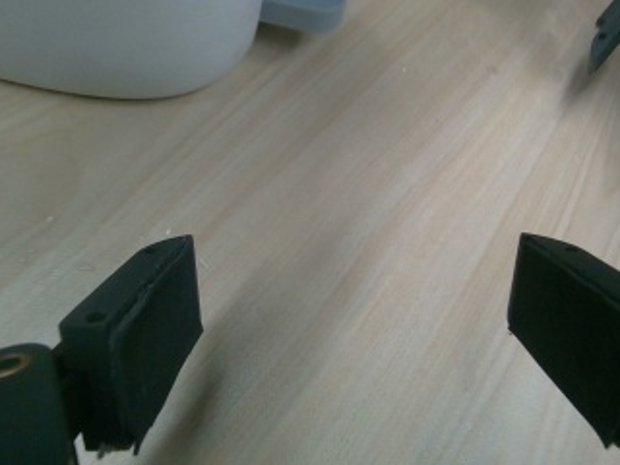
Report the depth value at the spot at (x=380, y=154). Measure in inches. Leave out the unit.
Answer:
7.0
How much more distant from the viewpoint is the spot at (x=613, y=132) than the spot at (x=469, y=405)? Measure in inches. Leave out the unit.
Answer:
3.0
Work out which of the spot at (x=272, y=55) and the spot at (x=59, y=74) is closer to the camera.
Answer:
spot at (x=59, y=74)
